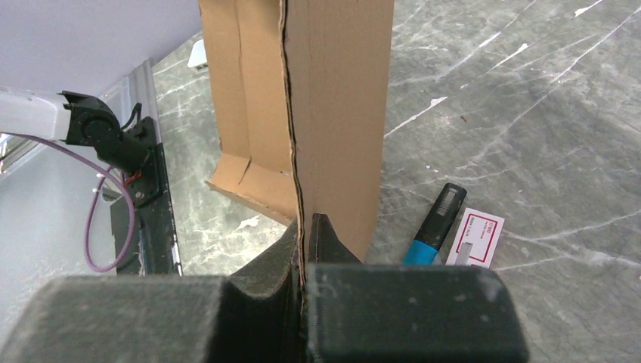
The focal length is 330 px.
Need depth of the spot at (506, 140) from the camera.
36.1 centimetres
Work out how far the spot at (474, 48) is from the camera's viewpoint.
42.5 centimetres
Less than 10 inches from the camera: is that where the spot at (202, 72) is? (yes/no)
no
